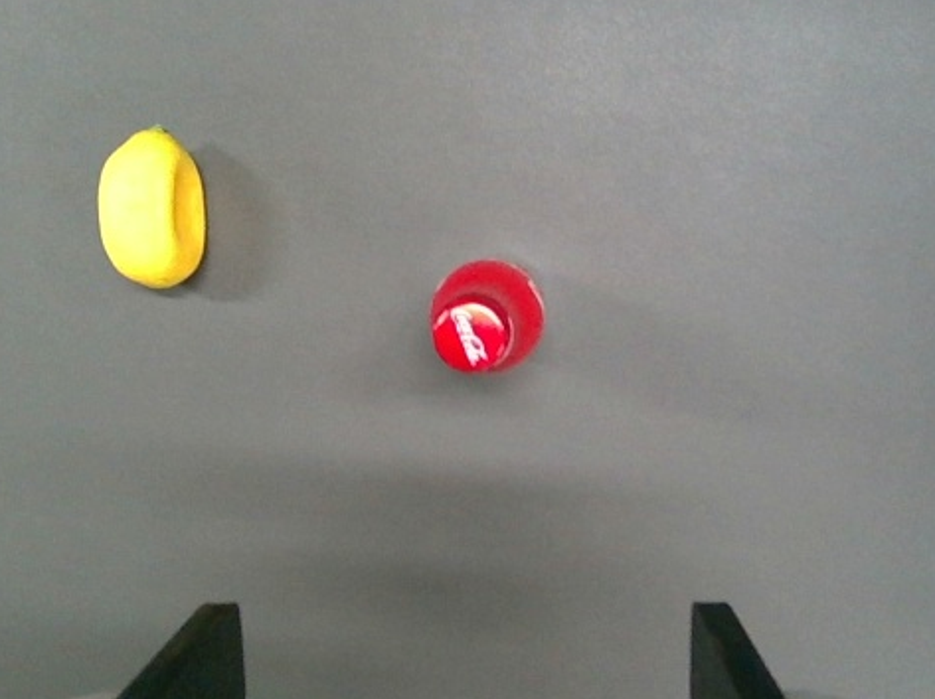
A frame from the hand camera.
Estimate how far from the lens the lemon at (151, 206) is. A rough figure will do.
approx. 40 centimetres
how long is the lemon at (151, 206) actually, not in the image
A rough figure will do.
approx. 9 centimetres
